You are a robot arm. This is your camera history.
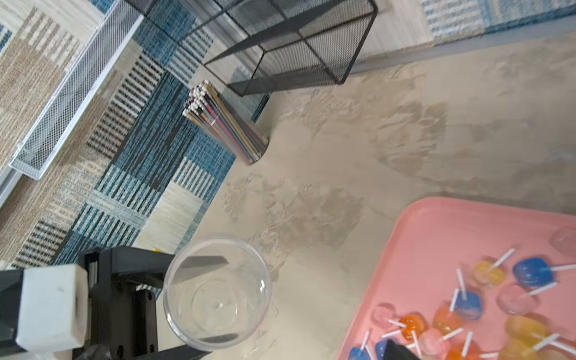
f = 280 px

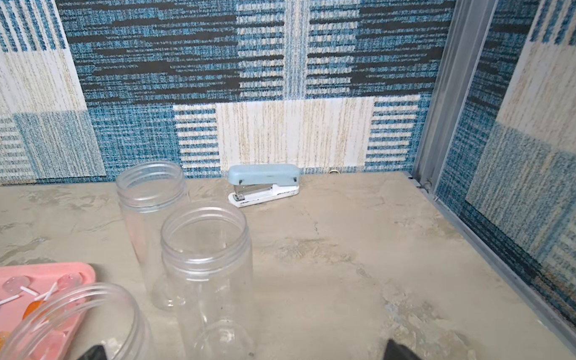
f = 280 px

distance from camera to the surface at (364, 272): 30.2 cm
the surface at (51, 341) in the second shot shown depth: 20.3 cm
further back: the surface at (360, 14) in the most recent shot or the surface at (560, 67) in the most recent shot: The surface at (360, 14) in the most recent shot
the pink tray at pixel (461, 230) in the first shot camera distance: 31.4 cm
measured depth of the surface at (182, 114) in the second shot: 46.5 cm
